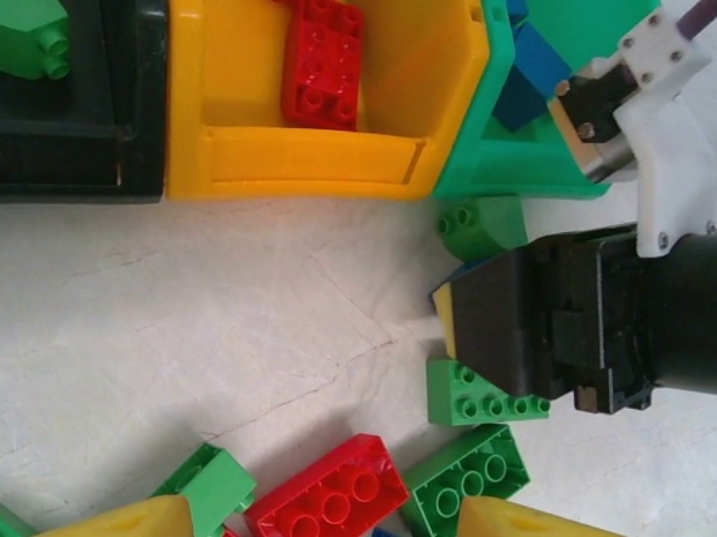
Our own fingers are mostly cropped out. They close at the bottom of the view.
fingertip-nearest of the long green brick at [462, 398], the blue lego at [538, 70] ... The long green brick.
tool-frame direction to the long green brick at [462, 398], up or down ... Down.
